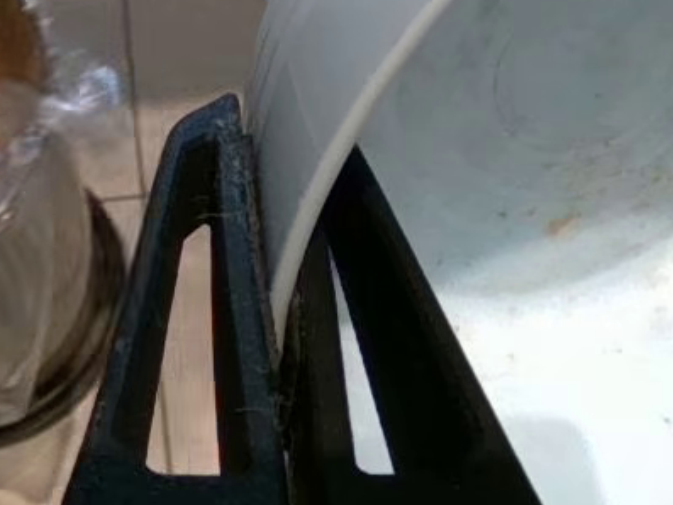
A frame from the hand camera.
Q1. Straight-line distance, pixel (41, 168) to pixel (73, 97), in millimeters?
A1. 38 mm

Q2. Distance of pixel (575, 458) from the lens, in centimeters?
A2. 19.8 cm

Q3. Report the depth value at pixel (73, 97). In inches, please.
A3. 20.1 in

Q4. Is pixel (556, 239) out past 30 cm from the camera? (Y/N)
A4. N

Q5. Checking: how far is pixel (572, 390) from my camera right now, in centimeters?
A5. 20.3 cm

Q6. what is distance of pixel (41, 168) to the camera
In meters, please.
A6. 0.500 m

